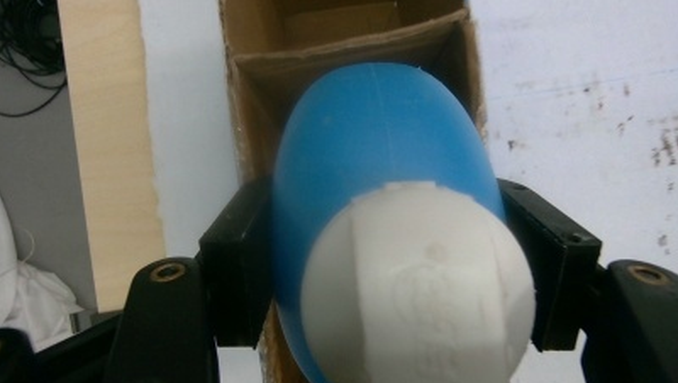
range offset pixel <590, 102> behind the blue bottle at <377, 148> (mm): 216
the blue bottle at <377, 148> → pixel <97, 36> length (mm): 377
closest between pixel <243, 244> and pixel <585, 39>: pixel <243, 244>
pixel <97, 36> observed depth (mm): 343
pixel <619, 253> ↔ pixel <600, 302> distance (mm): 287
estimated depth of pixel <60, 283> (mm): 1029
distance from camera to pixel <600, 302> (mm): 70
